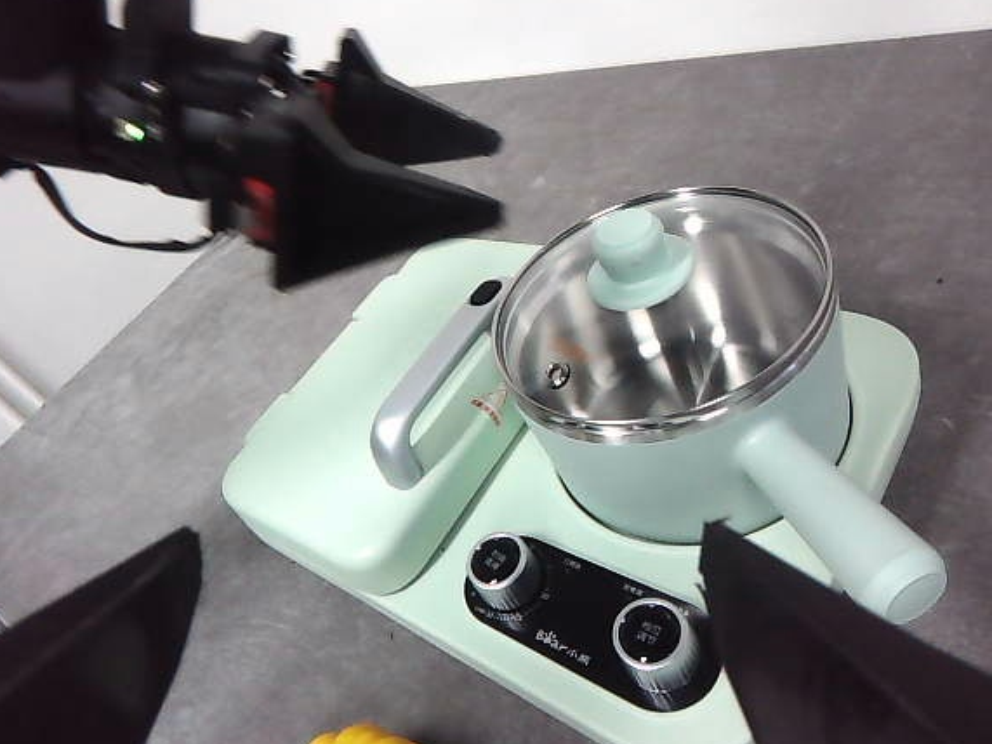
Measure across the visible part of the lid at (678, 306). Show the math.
Real size: about 15.2 cm
Edge pixels: (506, 377), (826, 247)
Size in the image = sqrt((826 - 506)^2 + (377 - 247)^2) = 345 px
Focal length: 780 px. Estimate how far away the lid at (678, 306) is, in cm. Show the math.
Depth = focal length * real size / size in the image = 780 * 15.2 / 345 = 34.4 cm
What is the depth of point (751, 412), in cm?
31.1
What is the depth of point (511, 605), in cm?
38.2
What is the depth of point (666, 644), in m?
0.326
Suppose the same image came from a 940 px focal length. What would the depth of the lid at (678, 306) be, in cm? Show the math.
Depth = focal length * real size / size in the image = 940 * 15.2 / 345 = 41.4 cm
